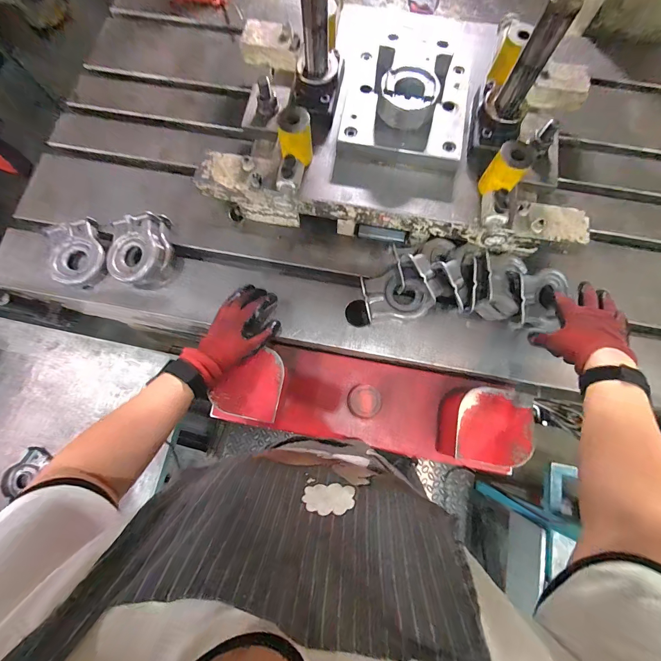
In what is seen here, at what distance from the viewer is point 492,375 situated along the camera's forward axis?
1.838ft

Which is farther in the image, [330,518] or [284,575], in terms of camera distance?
[330,518]

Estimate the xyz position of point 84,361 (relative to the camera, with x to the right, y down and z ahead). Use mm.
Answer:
(-735, 94, 942)

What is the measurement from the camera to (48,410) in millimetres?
924

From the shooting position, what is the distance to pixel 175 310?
578 mm

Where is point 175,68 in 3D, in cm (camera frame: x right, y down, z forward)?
(-34.9, -59.1, 71.3)

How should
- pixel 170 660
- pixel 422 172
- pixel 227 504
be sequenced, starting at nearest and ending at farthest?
pixel 170 660 → pixel 227 504 → pixel 422 172

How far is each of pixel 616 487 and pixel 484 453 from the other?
0.204m

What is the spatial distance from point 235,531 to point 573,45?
119.9cm

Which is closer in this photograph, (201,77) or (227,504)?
(227,504)

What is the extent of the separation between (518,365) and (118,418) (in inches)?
23.98

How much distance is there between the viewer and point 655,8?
0.659m

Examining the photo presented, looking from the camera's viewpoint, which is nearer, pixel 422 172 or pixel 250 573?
pixel 250 573

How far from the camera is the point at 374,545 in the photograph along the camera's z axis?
22.8cm

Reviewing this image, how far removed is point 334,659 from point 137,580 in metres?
0.121

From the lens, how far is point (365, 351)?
0.564m

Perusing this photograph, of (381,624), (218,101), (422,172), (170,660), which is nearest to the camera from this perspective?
(170,660)

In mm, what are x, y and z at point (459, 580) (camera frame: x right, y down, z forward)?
(82, 160, 201)

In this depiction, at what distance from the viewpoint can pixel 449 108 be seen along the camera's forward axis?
528mm

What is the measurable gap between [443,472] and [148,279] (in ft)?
4.082

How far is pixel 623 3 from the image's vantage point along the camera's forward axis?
674 mm

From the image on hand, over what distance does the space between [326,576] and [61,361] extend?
1080mm

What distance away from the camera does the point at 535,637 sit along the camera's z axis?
17.9 cm
